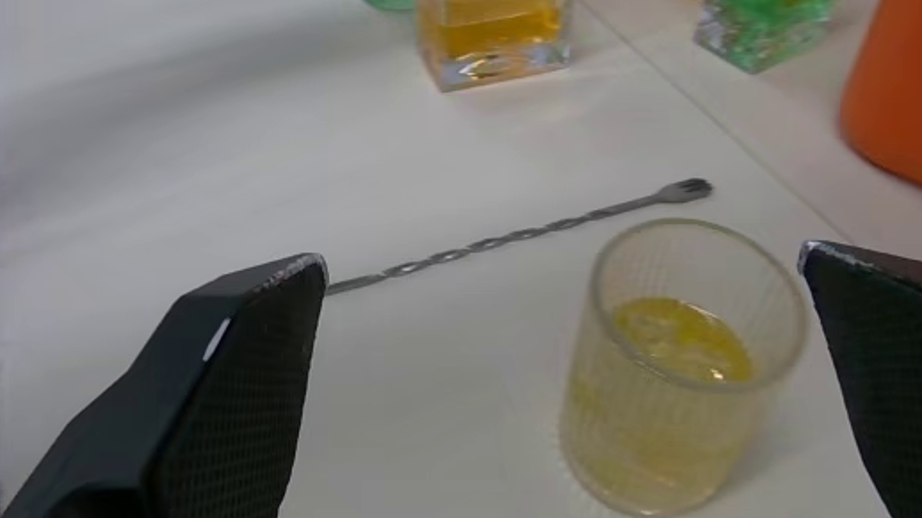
Q1. camera to the juice at (650,442) distance pls
[millimetres]
A1. ~228 millimetres

Q2. What's the actual width across the juice at (650,442), in millimetres?
A2. ~62 millimetres

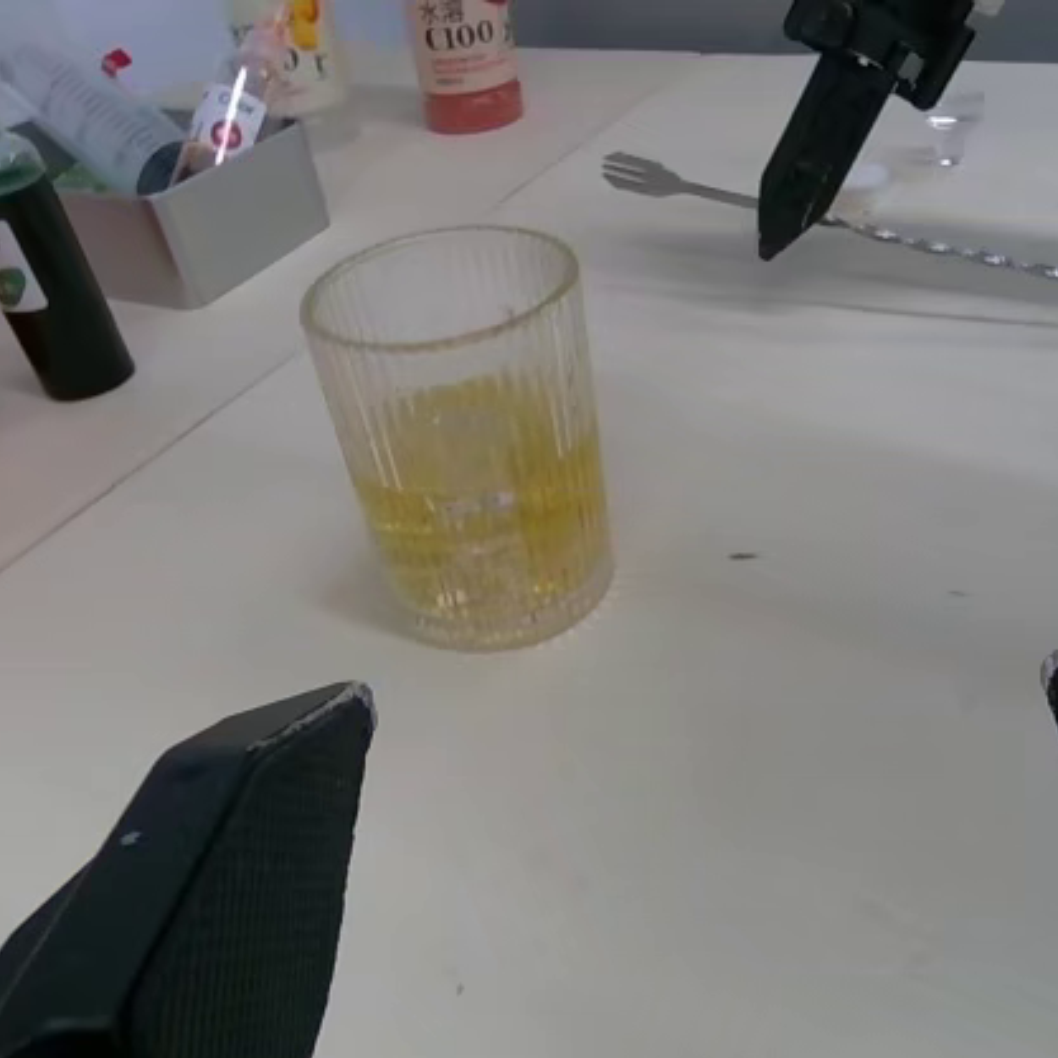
Q3. camera to the juice at (480,480) distance pls
[millimetres]
A3. ~241 millimetres

